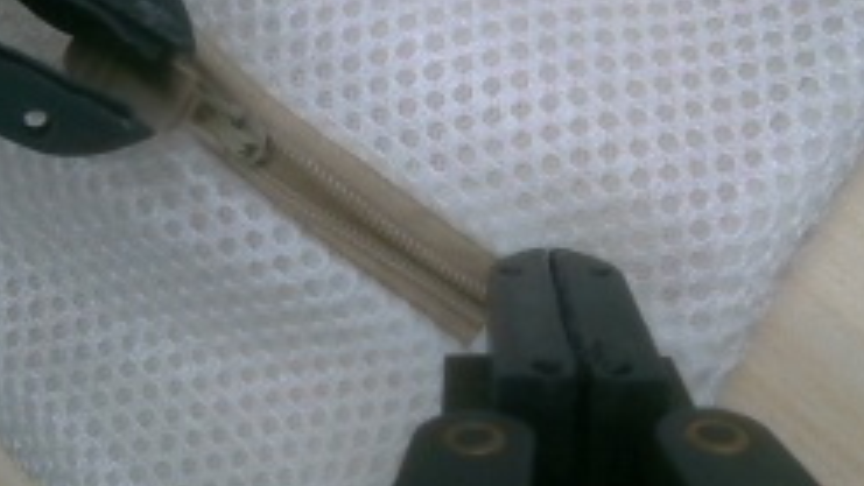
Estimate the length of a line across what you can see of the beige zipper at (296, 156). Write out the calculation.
True size ≈ 1.3 cm
Edge pixels: (269, 197), (314, 131)
Apparent size = sqrt((314 - 269)^2 + (197 - 131)^2) = 80 px
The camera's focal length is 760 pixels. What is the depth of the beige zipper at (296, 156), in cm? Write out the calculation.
Distance from the camera = focal length * true size / apparent size = 760 * 1.3 / 80 = 12.3 cm
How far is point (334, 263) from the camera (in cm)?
11.4
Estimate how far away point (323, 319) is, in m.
0.115
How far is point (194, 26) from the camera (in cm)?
12.5
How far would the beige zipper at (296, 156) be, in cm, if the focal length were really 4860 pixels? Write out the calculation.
Distance from the camera = focal length * true size / apparent size = 4860 * 1.3 / 80 = 79.0 cm
